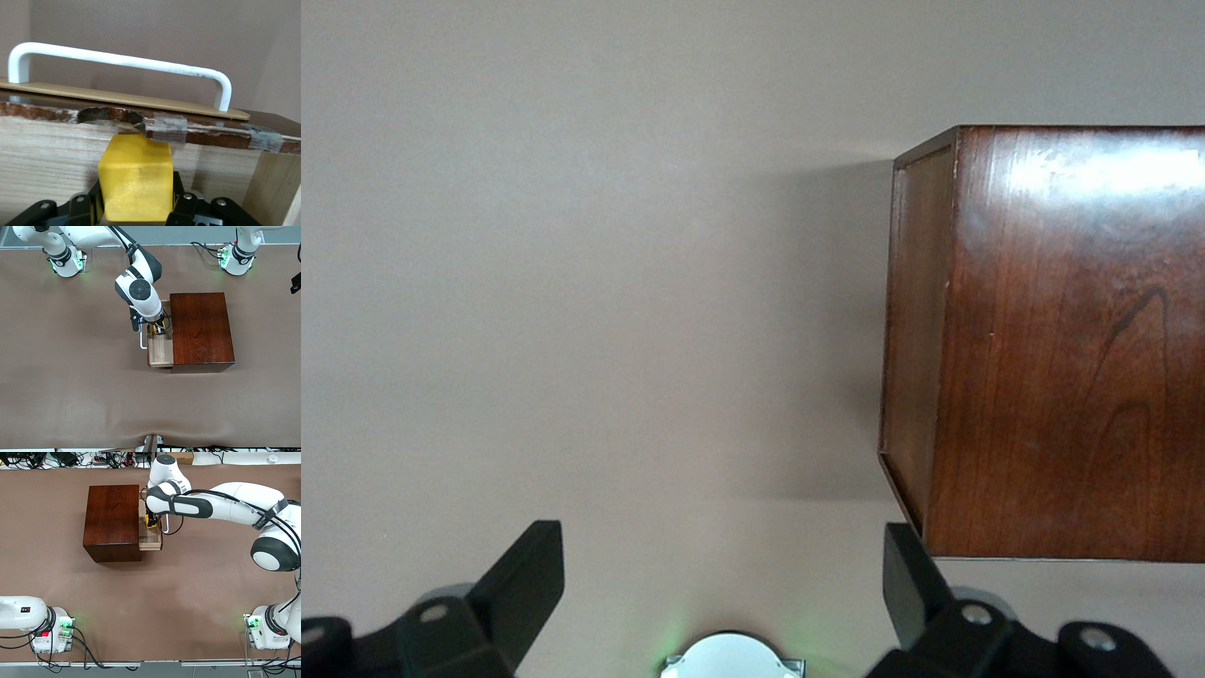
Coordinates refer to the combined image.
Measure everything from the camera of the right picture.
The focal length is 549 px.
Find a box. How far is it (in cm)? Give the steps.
Position in the image: (1064, 341)
Endpoints: (1040, 126), (1040, 556)
Size in pixels = 556 - 126 = 430 px
Physical size: about 33.9 cm
Depth = focal length * physical size / size in pixels = 549 * 33.9 / 430 = 43.3 cm
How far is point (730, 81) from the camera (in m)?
0.58
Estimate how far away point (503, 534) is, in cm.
69.9
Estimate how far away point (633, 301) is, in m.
0.63
